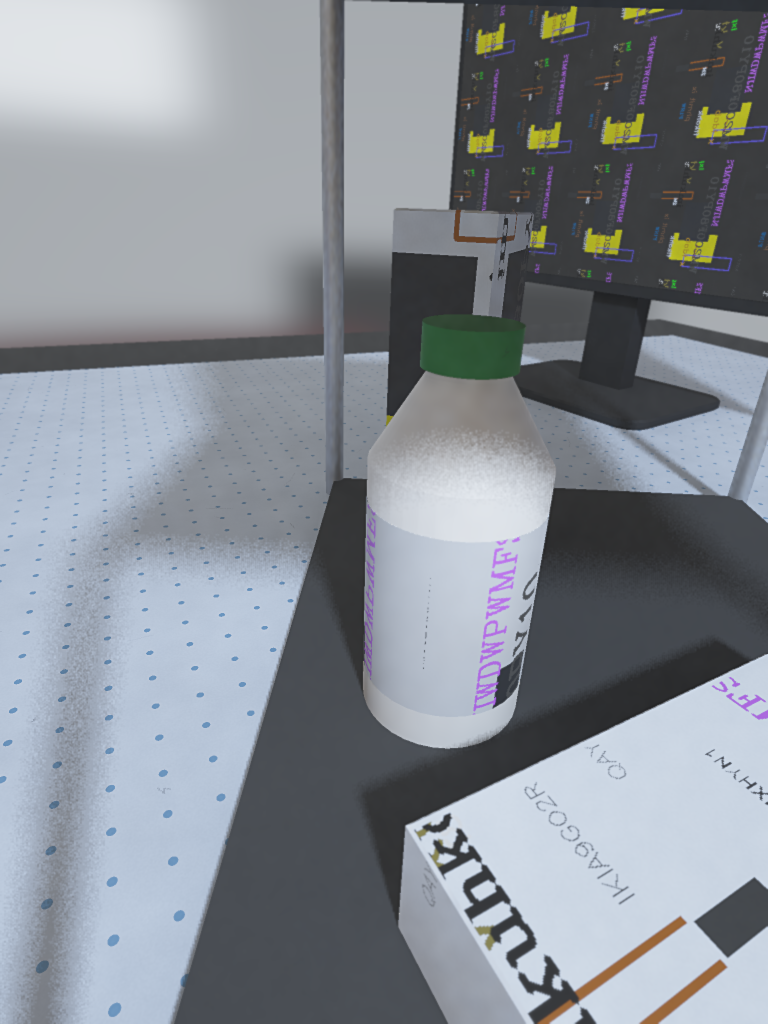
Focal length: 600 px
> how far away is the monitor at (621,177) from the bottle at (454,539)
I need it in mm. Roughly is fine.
They're about 578mm apart.
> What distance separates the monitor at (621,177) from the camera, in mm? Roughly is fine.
The camera is 593mm from the monitor at (621,177).
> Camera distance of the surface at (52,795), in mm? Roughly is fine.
The camera is 203mm from the surface at (52,795).
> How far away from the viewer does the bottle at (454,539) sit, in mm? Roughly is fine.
Somewhere near 174mm.
